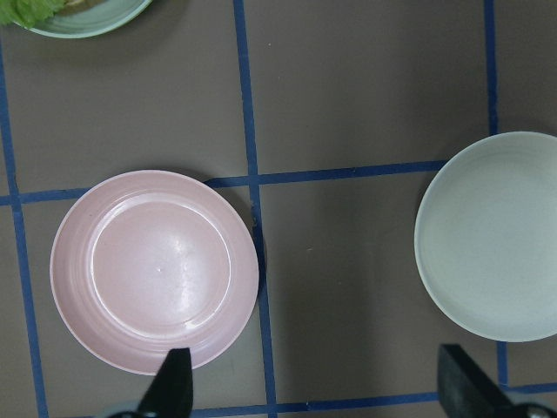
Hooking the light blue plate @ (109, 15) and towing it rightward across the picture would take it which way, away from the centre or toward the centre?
Toward the centre.

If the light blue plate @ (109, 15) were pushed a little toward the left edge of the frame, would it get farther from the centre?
Yes.

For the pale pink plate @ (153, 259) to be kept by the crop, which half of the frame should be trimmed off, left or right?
Right.

